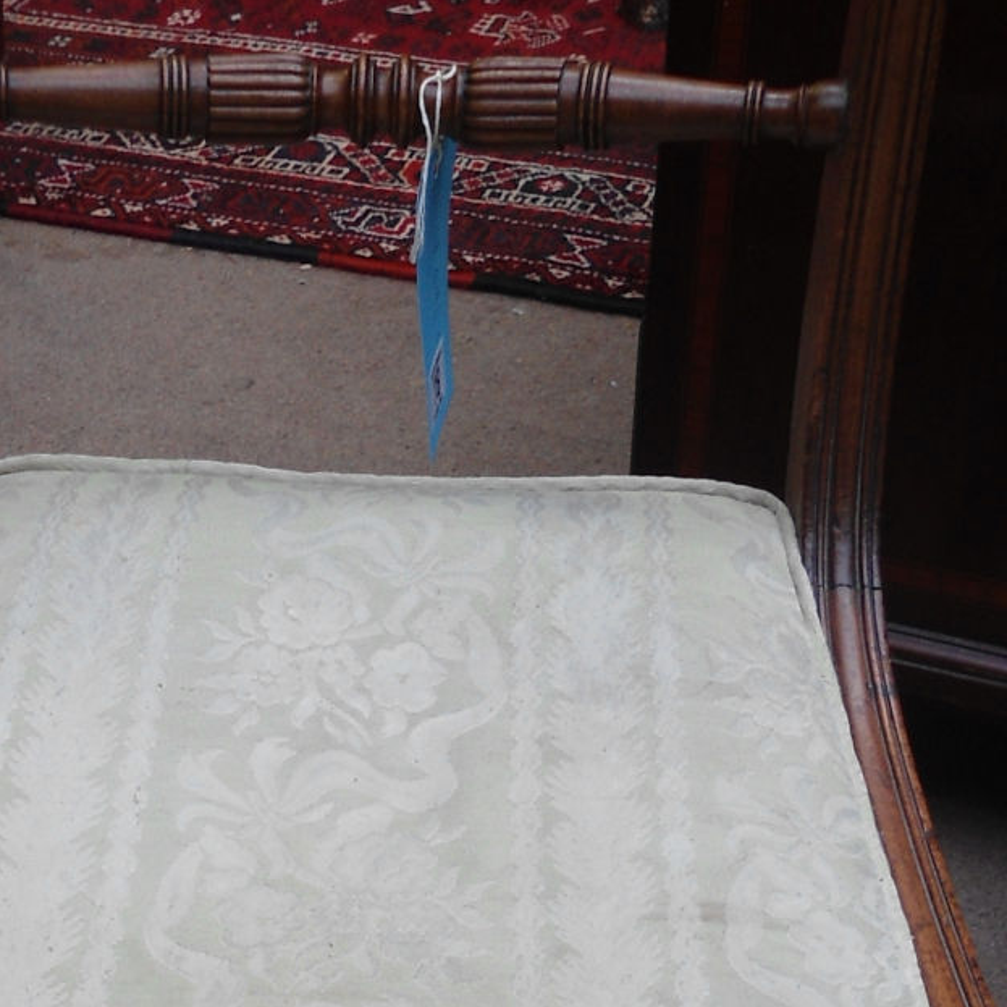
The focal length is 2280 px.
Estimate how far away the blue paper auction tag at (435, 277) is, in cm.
100.7
